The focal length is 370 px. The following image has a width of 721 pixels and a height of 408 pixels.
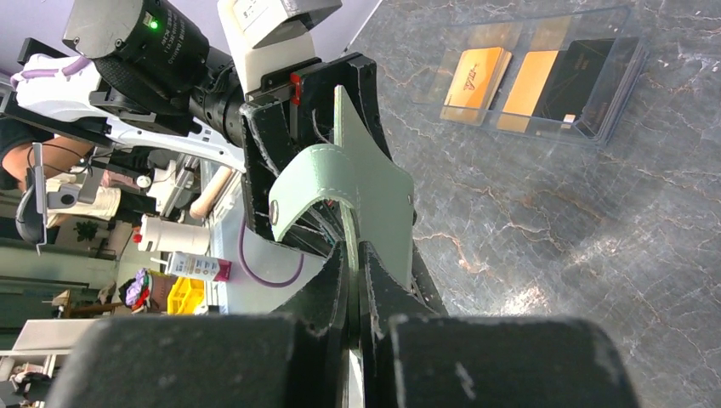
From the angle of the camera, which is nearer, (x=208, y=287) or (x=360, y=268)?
(x=360, y=268)

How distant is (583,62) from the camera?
1.052 ft

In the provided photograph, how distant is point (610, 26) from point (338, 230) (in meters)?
0.325

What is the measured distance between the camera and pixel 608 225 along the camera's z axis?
0.299 meters

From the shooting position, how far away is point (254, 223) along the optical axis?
244 millimetres

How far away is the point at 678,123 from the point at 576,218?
0.333ft

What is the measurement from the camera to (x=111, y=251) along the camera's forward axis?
5.125 metres

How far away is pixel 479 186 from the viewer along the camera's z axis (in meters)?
0.401

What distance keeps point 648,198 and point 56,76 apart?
54.8 cm

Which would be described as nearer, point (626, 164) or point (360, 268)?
point (360, 268)

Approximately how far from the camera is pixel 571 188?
32.8 centimetres

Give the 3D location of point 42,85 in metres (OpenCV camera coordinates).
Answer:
(-0.328, -0.125, 0.378)

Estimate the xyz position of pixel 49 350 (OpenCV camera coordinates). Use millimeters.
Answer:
(-2336, 1097, 2751)

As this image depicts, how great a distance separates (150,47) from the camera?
0.701 feet

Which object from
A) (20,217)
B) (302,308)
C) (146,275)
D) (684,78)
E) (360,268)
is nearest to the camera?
(302,308)

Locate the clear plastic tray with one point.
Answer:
[612,102]

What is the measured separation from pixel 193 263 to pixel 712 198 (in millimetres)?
816

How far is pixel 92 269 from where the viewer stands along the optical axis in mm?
4896
